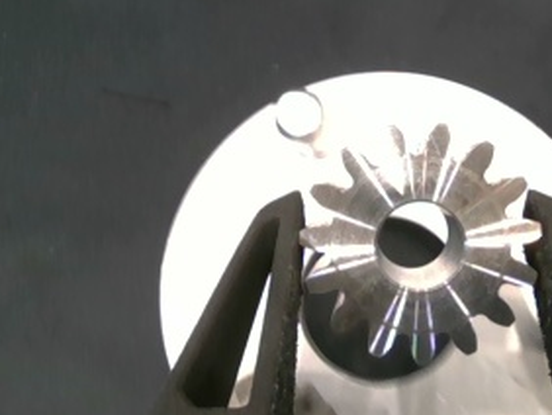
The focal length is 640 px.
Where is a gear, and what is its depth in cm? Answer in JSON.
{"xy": [415, 302], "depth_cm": 11.0}
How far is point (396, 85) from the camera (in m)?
0.20
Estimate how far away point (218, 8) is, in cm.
21.4
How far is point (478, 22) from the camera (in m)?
0.20
